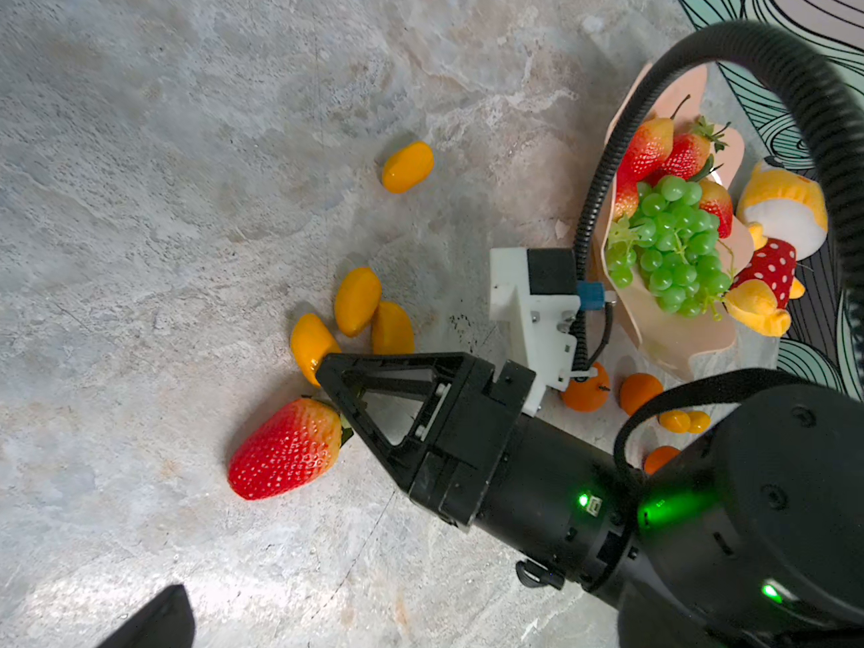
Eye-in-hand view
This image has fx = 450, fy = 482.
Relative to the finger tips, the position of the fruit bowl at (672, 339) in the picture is higher.
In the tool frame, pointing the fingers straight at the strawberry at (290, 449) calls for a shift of 6cm to the left and 5cm down.
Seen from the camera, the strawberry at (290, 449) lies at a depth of 22cm.
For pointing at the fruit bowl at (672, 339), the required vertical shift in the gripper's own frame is down.
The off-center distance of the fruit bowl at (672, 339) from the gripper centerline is 26cm to the right.
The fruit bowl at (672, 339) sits 42cm from the camera.
